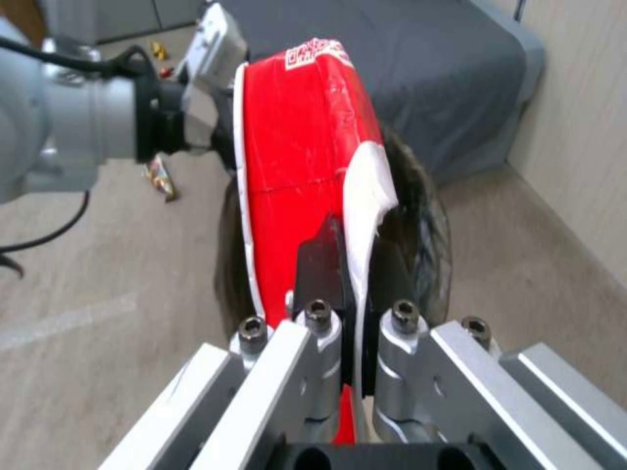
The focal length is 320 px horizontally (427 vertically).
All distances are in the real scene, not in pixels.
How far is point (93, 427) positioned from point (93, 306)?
256 mm

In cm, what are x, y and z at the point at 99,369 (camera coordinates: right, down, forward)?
(-47.5, 22.1, 68.9)

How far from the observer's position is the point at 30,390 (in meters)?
0.678

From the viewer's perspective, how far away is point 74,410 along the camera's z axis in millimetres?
641

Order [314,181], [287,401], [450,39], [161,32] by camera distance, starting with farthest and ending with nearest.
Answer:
1. [161,32]
2. [450,39]
3. [314,181]
4. [287,401]

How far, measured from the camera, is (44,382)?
68.5cm

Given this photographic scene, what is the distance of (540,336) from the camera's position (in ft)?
2.128

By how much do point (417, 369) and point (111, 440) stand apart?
0.721 m

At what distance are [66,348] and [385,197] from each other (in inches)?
34.81

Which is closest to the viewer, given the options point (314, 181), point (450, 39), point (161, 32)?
point (314, 181)

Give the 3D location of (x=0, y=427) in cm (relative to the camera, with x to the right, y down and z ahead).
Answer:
(-63.6, 29.2, 63.7)

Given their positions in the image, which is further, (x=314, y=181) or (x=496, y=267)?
(x=496, y=267)

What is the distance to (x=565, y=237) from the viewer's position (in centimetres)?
78.3

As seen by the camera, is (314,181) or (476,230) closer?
(314,181)

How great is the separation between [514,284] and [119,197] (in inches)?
45.28

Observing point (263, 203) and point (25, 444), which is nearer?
point (263, 203)

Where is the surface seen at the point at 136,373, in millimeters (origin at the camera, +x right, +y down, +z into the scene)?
(-384, 223, 675)

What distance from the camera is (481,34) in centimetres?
75.9

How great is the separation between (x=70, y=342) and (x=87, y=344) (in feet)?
0.164

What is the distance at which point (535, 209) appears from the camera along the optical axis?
2.768ft

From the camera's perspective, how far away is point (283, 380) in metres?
0.072

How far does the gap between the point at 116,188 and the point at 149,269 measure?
1.206 feet

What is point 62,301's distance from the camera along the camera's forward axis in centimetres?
80.8
